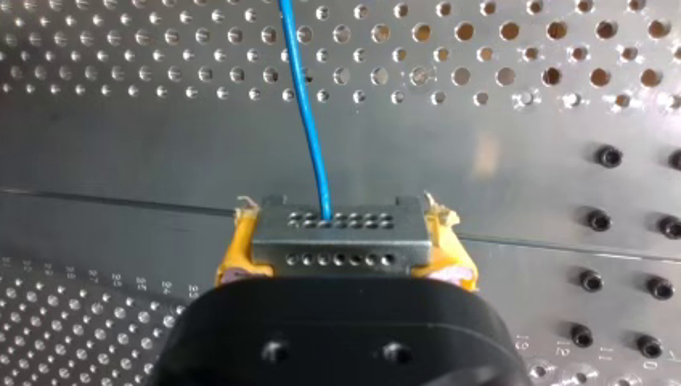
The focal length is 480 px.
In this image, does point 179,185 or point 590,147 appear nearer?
point 590,147

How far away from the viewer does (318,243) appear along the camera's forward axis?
0.11 m

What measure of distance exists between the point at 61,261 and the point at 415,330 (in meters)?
0.34

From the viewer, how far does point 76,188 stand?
0.32m

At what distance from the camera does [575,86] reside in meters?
0.22

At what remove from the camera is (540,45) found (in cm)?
21.9

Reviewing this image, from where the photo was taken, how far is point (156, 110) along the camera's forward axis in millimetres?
289

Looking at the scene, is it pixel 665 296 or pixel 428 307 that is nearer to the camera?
pixel 428 307

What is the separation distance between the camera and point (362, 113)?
0.25 meters

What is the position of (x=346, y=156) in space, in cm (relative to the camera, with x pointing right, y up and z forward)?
(0.2, 2.7, 26.0)

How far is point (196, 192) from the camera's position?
0.29 meters

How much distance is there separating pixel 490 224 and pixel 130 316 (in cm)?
24.8

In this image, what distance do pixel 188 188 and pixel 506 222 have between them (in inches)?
7.28

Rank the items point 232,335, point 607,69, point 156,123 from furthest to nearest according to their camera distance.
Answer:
point 156,123
point 607,69
point 232,335

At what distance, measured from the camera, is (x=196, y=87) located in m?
0.28

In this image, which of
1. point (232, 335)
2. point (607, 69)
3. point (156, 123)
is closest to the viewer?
point (232, 335)

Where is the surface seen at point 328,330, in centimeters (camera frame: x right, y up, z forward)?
(-0.2, -2.0, 7.8)

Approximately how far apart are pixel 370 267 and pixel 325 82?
16.0cm

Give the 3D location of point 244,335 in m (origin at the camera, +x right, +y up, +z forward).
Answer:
(-0.015, -0.020, 0.077)

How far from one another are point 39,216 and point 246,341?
1.080ft

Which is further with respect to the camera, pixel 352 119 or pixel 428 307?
pixel 352 119

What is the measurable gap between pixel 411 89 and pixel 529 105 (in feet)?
0.18

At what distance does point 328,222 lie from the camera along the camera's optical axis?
120 millimetres
